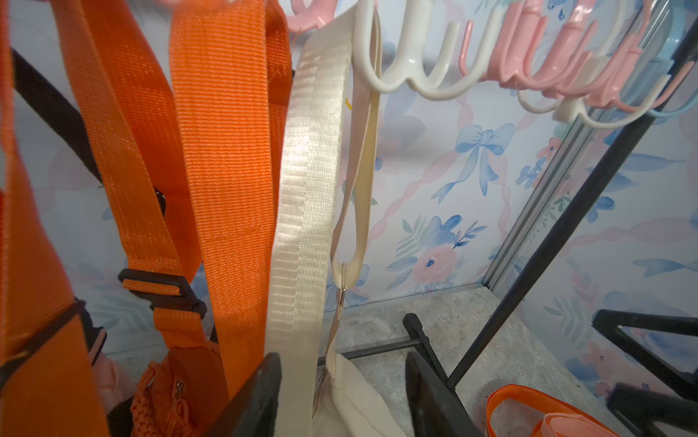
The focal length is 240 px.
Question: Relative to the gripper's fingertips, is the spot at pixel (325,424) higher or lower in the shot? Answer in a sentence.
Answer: In the shot, the spot at pixel (325,424) appears lower than the gripper's fingertips.

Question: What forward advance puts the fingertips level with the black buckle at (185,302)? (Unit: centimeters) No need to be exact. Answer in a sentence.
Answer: To be level with the black buckle at (185,302), the gripper must still advance 8 cm.

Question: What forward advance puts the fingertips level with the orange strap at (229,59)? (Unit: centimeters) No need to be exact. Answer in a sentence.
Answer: To be level with the orange strap at (229,59), the gripper must still advance 5 cm.

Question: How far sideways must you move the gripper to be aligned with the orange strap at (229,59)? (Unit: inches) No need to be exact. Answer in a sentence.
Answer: The horizontal offset in the image from the tool tip to the orange strap at (229,59) is 2 in left.

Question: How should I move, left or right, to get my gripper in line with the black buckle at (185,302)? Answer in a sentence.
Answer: To line up with the black buckle at (185,302), the gripper must shift left.

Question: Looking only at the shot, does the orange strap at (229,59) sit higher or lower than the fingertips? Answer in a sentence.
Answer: In the shot, the orange strap at (229,59) appears higher than the fingertips.

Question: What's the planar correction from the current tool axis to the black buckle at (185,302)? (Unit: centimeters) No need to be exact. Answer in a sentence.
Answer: The alignment correction needed for the black buckle at (185,302) in the gripper's own frame is 12 cm left and 5 cm down.

